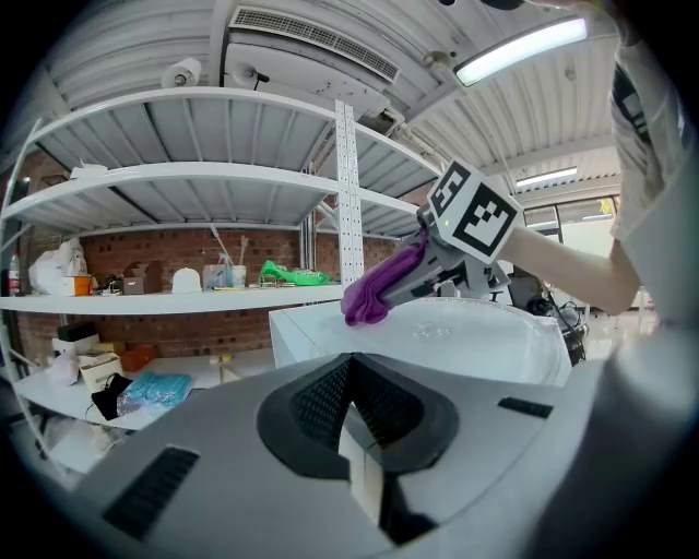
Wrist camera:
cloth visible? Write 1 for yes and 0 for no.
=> 1
